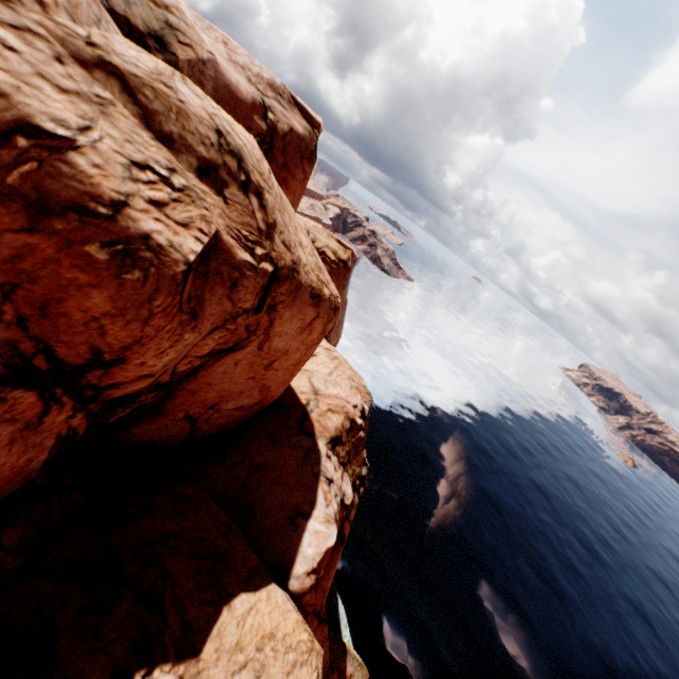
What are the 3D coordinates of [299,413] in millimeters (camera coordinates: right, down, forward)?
(-2382, 4415, 20328)

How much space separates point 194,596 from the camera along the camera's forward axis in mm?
9789

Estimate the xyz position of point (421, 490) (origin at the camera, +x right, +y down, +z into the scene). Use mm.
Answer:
(10974, 20178, 45312)

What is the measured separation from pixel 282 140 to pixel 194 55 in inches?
221

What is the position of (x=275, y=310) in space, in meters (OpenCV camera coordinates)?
(-2.50, -1.14, 13.23)

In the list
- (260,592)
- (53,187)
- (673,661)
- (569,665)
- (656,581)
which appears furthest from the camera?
(656,581)

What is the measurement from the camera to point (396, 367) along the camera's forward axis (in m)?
71.1

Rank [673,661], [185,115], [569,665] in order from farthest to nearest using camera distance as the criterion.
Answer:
[673,661] → [569,665] → [185,115]

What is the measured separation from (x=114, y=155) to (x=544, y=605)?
193ft

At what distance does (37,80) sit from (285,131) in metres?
13.2

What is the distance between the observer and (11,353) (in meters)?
6.26

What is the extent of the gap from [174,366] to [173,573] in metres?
5.80

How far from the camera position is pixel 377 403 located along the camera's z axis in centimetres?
5575

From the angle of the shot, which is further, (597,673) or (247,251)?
(597,673)

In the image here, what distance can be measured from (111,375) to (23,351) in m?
1.81

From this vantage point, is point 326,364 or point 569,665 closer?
point 326,364

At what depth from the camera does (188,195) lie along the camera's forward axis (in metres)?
8.57

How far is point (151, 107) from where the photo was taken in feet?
27.8

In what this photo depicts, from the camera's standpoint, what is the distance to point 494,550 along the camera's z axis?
4444cm

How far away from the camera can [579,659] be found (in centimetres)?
3831

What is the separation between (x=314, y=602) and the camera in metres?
17.8

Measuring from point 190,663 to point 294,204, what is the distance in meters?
20.5

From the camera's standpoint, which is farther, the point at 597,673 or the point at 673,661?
the point at 673,661
